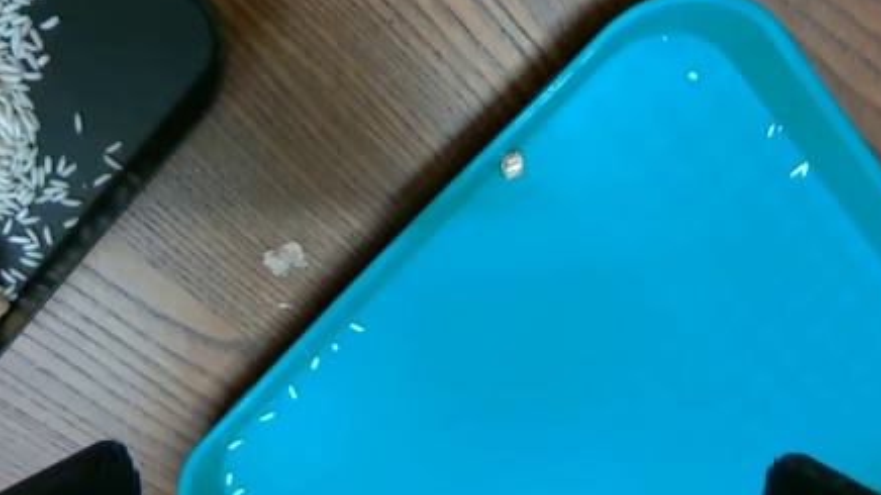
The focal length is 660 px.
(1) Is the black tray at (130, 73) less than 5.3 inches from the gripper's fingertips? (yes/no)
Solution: no
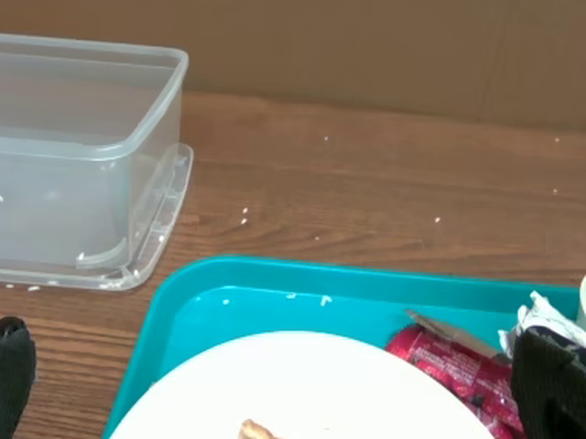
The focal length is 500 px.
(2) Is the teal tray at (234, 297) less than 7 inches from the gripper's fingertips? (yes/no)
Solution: no
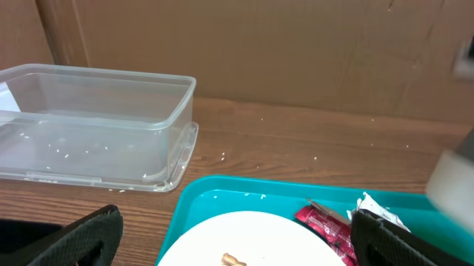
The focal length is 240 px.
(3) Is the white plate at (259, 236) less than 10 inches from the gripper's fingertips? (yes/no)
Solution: yes
